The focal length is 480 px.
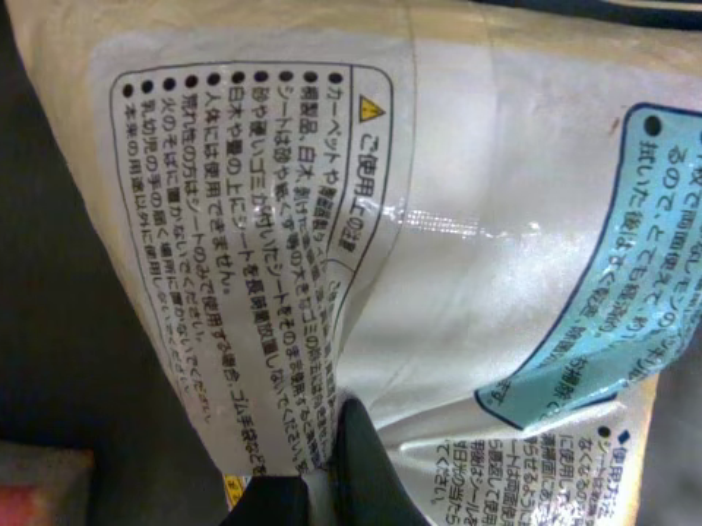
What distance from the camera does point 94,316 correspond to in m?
0.112

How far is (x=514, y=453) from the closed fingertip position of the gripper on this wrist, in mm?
45

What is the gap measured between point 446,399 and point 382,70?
7.3 cm

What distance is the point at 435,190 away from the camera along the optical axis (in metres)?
0.098

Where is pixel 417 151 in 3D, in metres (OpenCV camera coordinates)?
(0.013, -0.023, 0.096)

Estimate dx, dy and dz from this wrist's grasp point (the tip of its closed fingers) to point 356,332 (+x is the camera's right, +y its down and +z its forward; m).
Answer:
(0.006, -0.019, 0.004)

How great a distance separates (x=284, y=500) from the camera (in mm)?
65

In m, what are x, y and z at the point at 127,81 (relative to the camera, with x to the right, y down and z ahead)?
(-0.042, -0.035, 0.088)

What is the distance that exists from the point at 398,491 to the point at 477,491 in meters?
0.052

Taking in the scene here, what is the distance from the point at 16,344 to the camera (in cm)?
11.0

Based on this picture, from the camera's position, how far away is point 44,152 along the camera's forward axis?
105 millimetres

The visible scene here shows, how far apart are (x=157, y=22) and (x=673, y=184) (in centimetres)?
11.2

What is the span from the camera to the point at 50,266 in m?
0.111

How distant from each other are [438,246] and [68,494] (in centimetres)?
9.4

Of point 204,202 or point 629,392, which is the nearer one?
point 204,202

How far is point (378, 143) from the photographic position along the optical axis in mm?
95

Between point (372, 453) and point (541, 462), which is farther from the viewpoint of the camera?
point (541, 462)

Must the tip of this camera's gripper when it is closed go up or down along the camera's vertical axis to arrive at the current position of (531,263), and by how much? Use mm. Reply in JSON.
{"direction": "up", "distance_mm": 34}

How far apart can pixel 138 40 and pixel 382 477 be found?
9.0 centimetres

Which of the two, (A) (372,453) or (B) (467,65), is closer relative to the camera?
(A) (372,453)

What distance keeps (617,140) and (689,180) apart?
1.9cm

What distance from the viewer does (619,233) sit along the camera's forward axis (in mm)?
103

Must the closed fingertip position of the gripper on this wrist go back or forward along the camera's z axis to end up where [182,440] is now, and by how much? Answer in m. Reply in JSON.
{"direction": "forward", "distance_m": 0.019}

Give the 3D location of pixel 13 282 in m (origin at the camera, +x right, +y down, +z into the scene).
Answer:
(-0.082, 0.005, 0.110)

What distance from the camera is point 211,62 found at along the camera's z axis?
0.089m
